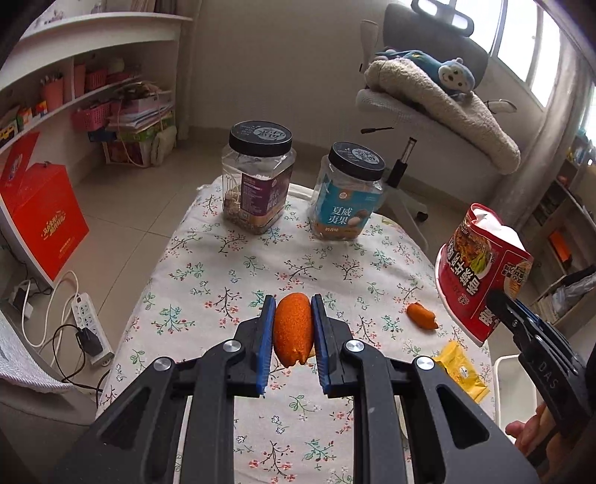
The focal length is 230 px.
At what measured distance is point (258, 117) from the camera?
1076mm

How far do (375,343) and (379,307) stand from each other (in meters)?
0.065

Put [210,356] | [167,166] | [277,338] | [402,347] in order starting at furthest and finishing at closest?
[167,166]
[402,347]
[277,338]
[210,356]

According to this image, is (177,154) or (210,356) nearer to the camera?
(210,356)

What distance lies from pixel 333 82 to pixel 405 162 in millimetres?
541

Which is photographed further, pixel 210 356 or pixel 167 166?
pixel 167 166

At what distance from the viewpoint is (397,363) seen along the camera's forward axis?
0.068 metres

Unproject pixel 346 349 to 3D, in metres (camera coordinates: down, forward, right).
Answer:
(0.036, 0.073, 0.019)

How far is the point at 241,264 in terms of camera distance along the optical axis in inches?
13.69

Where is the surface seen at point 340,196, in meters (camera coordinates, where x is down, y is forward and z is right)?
(-0.077, 0.342, 0.072)

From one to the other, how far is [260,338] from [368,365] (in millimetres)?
41

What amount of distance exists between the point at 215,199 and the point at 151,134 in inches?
30.32

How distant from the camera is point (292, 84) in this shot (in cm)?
93.3

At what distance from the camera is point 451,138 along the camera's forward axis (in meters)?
0.468

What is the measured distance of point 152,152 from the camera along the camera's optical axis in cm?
89.0

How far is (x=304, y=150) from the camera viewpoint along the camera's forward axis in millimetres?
1192

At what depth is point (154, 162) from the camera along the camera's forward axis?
0.926 m
